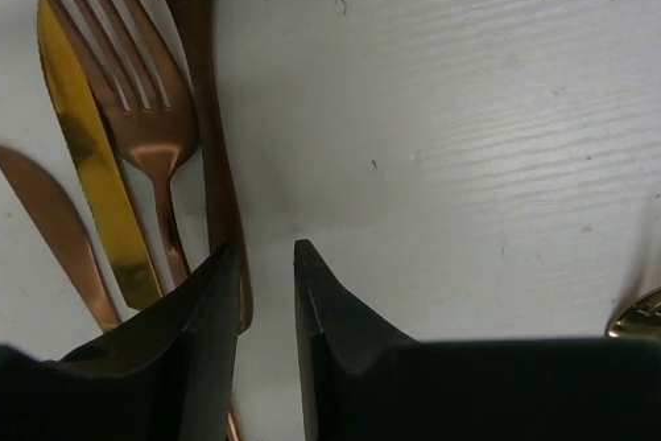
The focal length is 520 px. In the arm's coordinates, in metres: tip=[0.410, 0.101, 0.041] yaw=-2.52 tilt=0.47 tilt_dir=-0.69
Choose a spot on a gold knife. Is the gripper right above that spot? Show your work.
Gold knife: pixel (75, 108)
Going straight down, the gripper lands at: (273, 229)
Error right in the image ≈ -0.056 m
Error up in the image ≈ 0.038 m
Image right, in the arm's axes = (cos(yaw), sin(yaw)) = (cos(-2.52), sin(-2.52)) = (-0.813, -0.582)
Image up, in the arm's axes = (-sin(yaw), cos(yaw)) = (0.582, -0.813)
Move = error right × image right + error up × image up = -0.056 × (-0.813, -0.582) + 0.038 × (0.582, -0.813) = (0.068, 0.002) m
Target = tip + move = (0.410, 0.101) + (0.068, 0.002) = (0.478, 0.103) m
Length of the move = √(0.068² + 0.002²) = 0.068 m
Lined up (within 0.02 m)? 0.068 ≥ 0.02, so no
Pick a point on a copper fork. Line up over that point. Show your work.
Copper fork: pixel (152, 120)
Going straight down, the gripper lands at: (273, 229)
Error right in the image ≈ -0.034 m
Error up in the image ≈ 0.035 m
Image right, in the arm's axes = (cos(yaw), sin(yaw)) = (cos(-2.52), sin(-2.52)) = (-0.813, -0.582)
Image up, in the arm's axes = (-sin(yaw), cos(yaw)) = (0.582, -0.813)
Move = error right × image right + error up × image up = -0.034 × (-0.813, -0.582) + 0.035 × (0.582, -0.813) = (0.048, -0.009) m
Target = tip + move = (0.410, 0.101) + (0.048, -0.009) = (0.458, 0.092) m
Length of the move = √(0.048² + (-0.009)²) = 0.049 m
Lined up to begin with (within 0.02 m)? 0.049 ≥ 0.02, so no
